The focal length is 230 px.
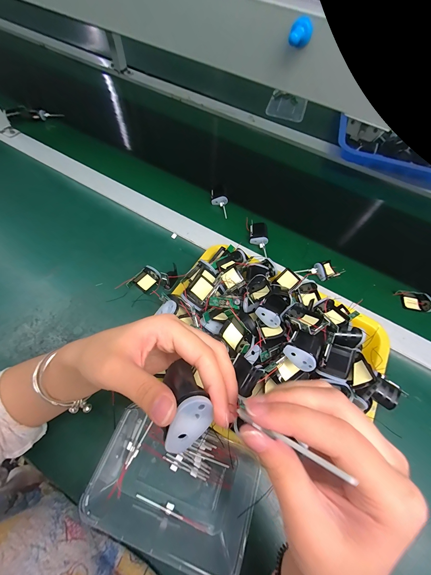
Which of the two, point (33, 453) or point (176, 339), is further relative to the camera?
point (33, 453)

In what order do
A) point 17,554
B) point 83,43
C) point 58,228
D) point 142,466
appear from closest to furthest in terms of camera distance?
point 17,554, point 142,466, point 58,228, point 83,43

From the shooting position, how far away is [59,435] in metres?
0.31

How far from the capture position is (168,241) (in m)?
0.47

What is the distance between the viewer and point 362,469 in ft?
0.31

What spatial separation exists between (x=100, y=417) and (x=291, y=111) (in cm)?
91.6

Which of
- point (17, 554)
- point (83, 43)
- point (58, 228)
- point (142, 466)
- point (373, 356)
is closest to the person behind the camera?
point (17, 554)

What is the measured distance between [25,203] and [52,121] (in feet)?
1.11

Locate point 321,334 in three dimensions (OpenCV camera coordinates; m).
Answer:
(0.132, 0.059, 0.291)

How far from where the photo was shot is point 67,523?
22.5 centimetres

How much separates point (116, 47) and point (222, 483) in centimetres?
111.9

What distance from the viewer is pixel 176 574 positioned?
25.1 centimetres

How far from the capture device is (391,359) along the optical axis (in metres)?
0.37

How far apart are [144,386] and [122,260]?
14.01 inches

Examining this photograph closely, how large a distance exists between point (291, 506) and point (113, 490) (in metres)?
0.25

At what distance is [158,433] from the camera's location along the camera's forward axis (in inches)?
12.18

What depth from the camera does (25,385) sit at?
241mm

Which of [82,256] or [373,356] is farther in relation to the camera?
[82,256]

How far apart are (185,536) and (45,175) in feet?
2.22

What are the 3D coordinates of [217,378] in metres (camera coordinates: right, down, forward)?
(0.001, 0.053, 0.137)

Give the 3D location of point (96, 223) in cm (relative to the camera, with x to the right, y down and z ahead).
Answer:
(-24.5, -13.2, 48.1)

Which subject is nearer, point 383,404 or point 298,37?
point 298,37

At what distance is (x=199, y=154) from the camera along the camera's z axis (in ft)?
2.38
